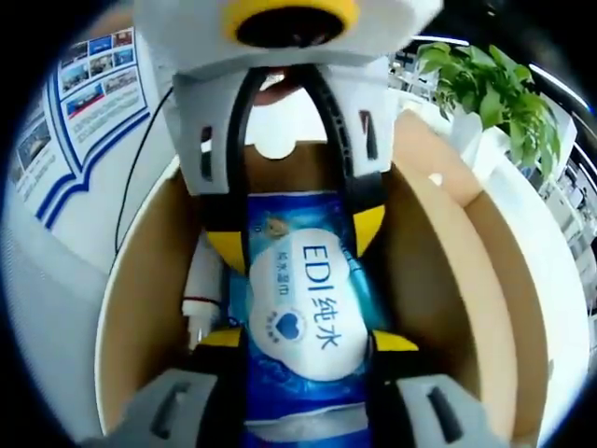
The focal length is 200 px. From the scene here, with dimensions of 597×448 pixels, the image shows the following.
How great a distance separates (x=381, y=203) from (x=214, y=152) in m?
0.090

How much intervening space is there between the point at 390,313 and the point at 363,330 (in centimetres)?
2.2

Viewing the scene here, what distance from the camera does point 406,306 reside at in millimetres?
98

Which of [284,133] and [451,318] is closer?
[451,318]

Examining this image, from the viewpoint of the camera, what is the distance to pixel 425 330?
0.077m

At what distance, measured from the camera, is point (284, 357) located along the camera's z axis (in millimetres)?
97

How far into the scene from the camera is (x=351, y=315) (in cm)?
11.3

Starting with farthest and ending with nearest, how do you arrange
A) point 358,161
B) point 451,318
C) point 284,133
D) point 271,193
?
point 284,133 > point 271,193 > point 358,161 > point 451,318

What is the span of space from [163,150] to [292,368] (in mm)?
2288

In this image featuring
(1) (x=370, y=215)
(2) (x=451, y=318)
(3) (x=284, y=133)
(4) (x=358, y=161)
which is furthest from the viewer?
(3) (x=284, y=133)

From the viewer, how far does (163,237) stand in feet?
0.342

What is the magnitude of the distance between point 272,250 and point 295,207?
38 mm

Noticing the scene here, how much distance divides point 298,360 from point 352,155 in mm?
111

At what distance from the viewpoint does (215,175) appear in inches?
3.15

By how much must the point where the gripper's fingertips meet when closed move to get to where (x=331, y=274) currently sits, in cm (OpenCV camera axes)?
(0.5, -3.2, 0.2)

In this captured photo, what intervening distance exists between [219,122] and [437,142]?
161 millimetres

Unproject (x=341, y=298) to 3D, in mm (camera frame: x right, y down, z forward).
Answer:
(22, 37, 120)

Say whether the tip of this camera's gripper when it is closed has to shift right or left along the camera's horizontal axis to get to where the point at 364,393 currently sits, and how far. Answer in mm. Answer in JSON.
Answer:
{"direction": "right", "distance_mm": 20}

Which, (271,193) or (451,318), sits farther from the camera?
(271,193)

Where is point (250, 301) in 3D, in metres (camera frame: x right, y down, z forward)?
(-0.038, 0.041, 0.121)

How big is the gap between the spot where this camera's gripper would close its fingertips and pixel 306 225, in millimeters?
73

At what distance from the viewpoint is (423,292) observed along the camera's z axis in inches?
3.29

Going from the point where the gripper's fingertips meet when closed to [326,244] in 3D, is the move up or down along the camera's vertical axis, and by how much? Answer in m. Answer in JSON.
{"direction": "up", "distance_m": 0.052}

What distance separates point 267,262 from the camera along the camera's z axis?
5.33 inches

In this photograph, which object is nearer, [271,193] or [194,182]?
[194,182]

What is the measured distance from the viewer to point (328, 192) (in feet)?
0.502

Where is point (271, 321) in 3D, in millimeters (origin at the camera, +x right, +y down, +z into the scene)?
(-22, 49, 110)
